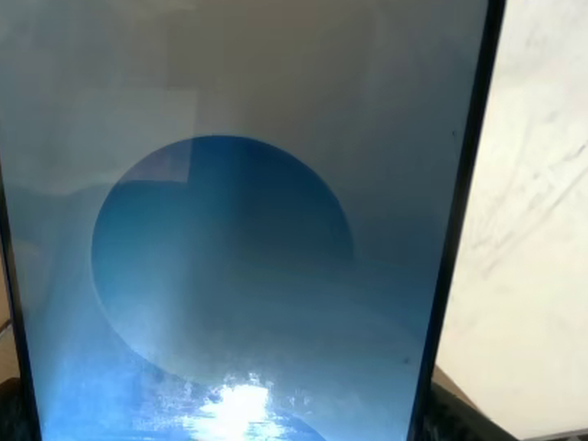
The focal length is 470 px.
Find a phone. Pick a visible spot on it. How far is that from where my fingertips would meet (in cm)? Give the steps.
Where the fingertips would meet: pixel (222, 407), depth ≈ 9.5 cm
Phone: pixel (231, 123), depth ≈ 7.2 cm
Ahead = object depth - fingertip depth = 7.2 - 9.5 = -2.3 cm
Right of the fingertips ≈ 0.2 cm
Down from the fingertips ≈ -5.2 cm
Straight-line distance = √(ahead² + right² + down²) = √((-2.3)² + 0.2² + (-5.2)²) = 5.7 cm
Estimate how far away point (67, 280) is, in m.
0.08
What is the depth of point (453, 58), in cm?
6.9
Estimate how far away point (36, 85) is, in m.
0.07
